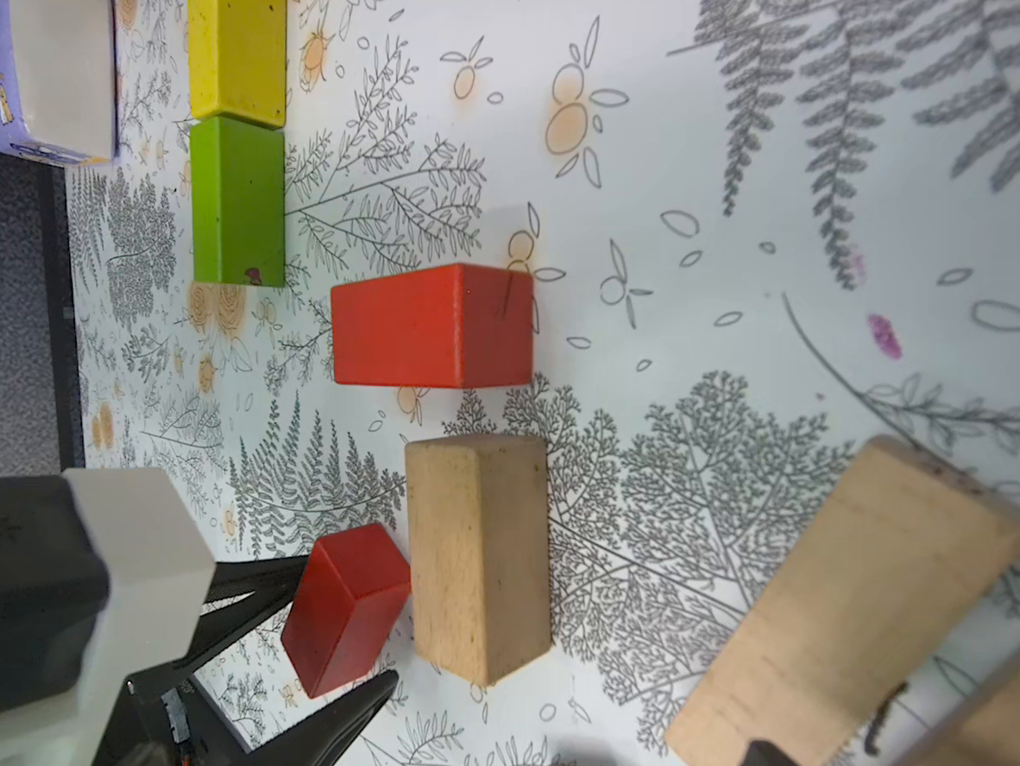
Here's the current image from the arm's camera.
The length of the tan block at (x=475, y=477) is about 6.1 centimeters.
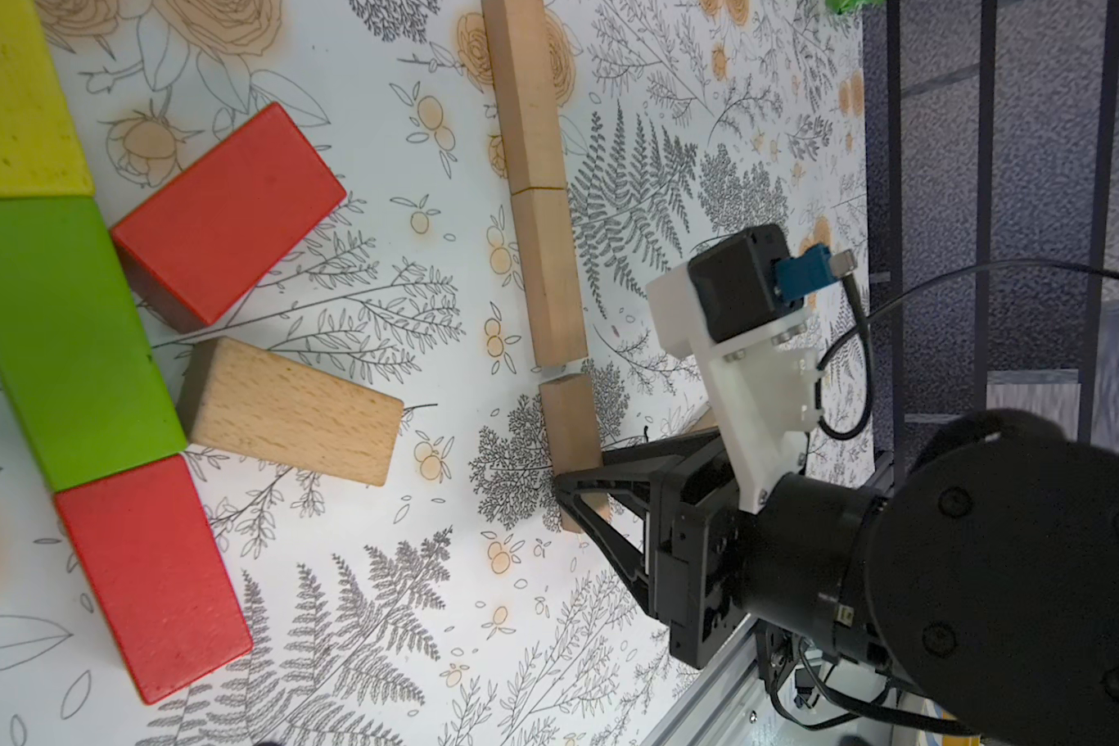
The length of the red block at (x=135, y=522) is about 5.6 centimeters.
